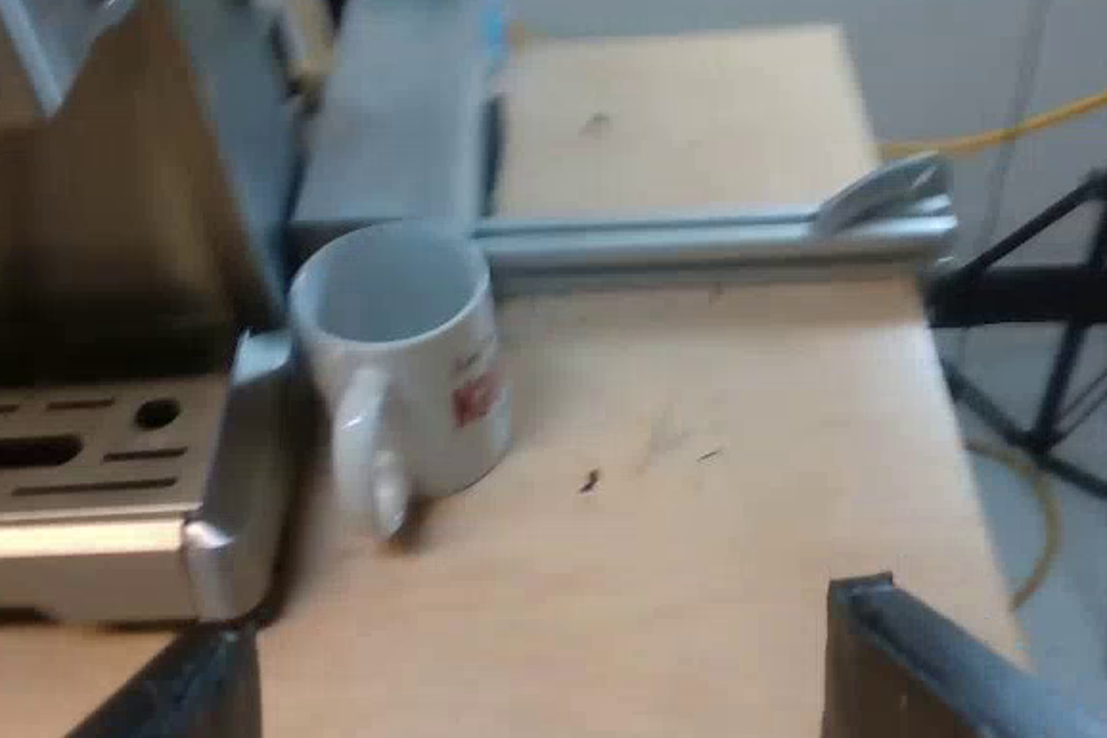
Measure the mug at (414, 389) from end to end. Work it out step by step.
Actual size: about 12.2 cm
Endpoints: (371, 227), (444, 497)
Apparent size = sqrt((444 - 371)^2 + (497 - 227)^2) = 280 px
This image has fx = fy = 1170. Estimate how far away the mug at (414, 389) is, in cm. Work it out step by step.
Depth = focal length * actual size / apparent size = 1170 * 12.2 / 280 = 51.0 cm
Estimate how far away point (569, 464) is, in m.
0.527
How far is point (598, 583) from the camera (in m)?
0.480
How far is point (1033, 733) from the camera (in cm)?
8.3
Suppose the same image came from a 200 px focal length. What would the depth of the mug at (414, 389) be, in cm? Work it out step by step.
Depth = focal length * actual size / apparent size = 200 * 12.2 / 280 = 8.7 cm
